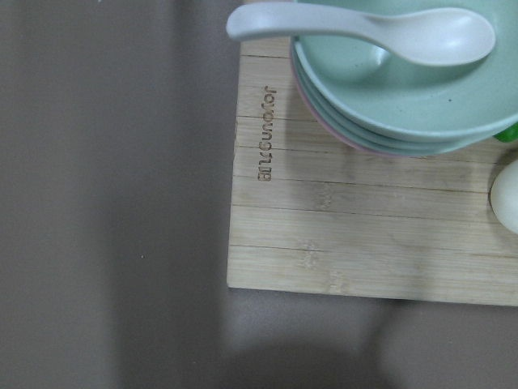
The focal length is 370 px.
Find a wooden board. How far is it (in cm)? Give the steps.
Position in the image: (324, 234)
Endpoints: (234, 162), (492, 179)
Size in pixels = √((492 - 234)² + (179 - 162)²) = 259 px
Physical size ≈ 19.5 cm
Distance from the camera = focal length × physical size / size in pixels = 370 × 19.5 / 259 = 27.9 cm
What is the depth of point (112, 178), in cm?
29.8
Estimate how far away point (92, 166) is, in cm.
29.8
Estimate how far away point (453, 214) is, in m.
0.283
